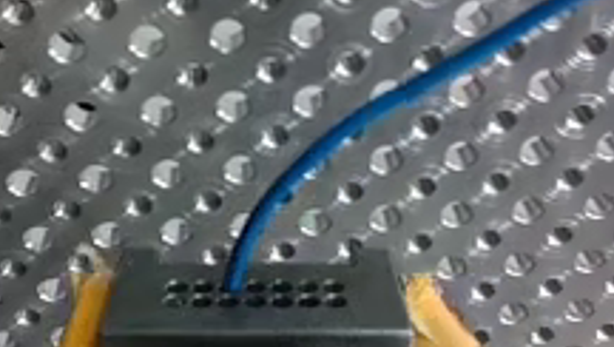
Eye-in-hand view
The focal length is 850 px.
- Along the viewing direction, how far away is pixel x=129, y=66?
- 0.213 m.
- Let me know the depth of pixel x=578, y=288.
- 0.267 m.
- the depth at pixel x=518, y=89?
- 0.225 m.
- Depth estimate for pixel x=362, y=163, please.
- 0.234 m.
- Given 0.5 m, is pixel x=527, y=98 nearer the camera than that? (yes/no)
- Yes.
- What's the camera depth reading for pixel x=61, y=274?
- 0.250 m.
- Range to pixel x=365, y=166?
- 0.235 m.
